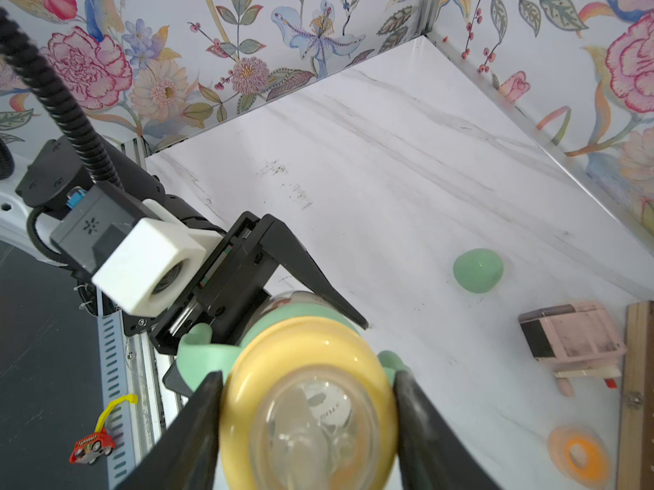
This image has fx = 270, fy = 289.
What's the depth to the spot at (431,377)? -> 15.6 in
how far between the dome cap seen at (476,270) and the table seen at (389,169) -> 8.8 in
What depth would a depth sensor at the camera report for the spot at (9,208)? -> 7.3 in
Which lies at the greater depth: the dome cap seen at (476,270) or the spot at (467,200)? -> the spot at (467,200)
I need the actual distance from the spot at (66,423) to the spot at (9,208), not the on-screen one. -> 14.9 in
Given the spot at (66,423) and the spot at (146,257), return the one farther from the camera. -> the spot at (66,423)
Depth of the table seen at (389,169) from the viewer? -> 20.6 in
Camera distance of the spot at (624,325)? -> 16.2 in
